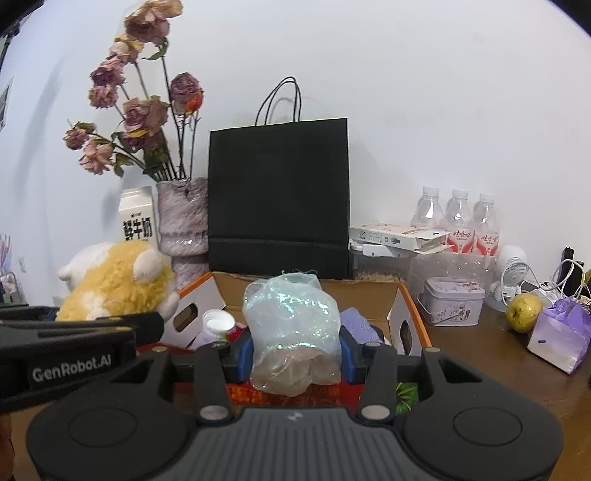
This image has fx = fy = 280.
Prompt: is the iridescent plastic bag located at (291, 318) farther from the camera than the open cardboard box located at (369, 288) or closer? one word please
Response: closer

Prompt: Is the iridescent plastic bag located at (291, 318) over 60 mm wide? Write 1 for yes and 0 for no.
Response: 0

